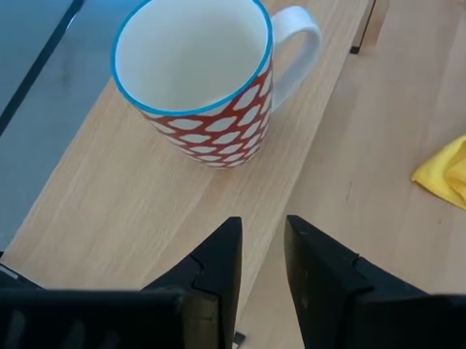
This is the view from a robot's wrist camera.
Q1. Would shifting the red-and-white patterned mug located at (194,45) a little to the left in the picture bring it closer to the handle located at (293,20) there?
A1. no

Q2. Is it untrue that the handle located at (293,20) is not left of the red-and-white patterned mug located at (194,45)?
A2. no

